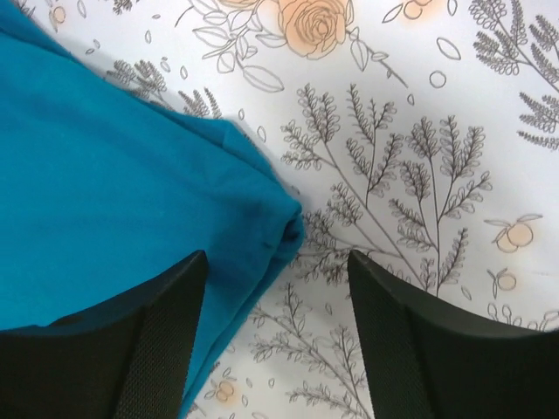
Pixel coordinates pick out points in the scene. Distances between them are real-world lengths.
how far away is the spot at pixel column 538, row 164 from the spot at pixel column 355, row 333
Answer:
103 mm
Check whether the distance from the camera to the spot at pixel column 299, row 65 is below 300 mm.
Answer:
yes
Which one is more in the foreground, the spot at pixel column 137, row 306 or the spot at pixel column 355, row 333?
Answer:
the spot at pixel column 137, row 306
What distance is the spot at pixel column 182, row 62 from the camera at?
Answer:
158 mm
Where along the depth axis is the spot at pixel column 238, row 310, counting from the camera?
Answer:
164 mm
